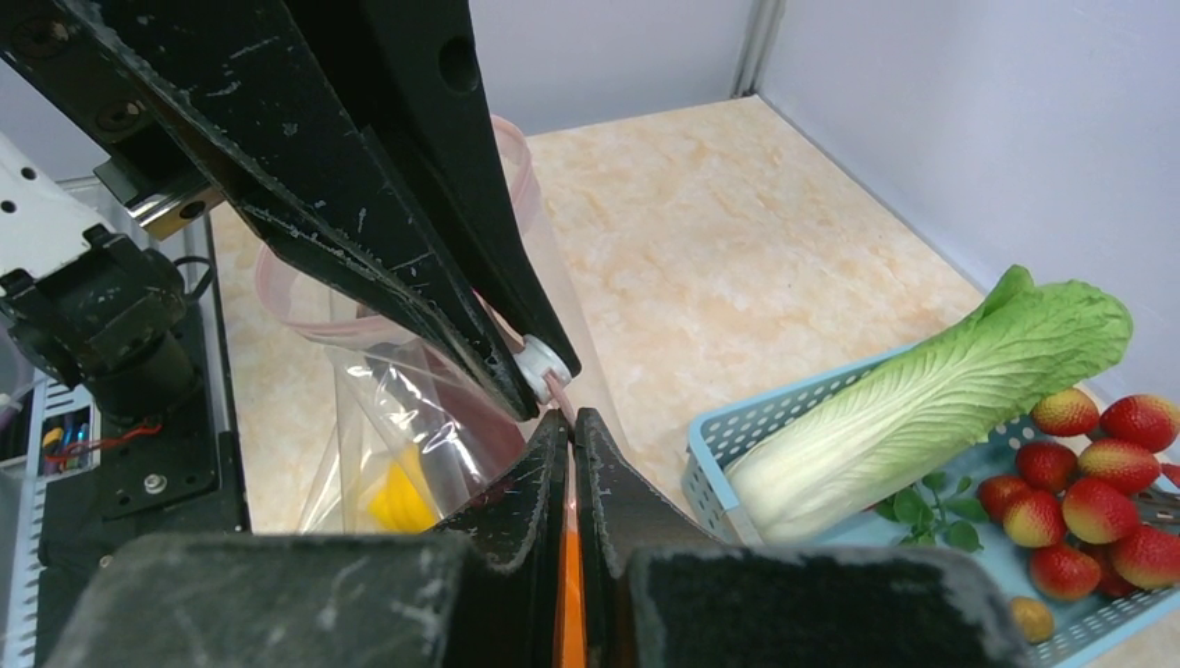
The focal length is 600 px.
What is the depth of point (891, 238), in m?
0.675
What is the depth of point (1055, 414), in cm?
40.5
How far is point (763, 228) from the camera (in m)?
0.664
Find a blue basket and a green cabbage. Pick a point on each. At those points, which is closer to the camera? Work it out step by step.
Blue basket: pixel (1091, 633), depth: about 35.1 cm
Green cabbage: pixel (1042, 337), depth: about 40.1 cm
Compare the depths: 35.1 < 40.1
Answer: blue basket
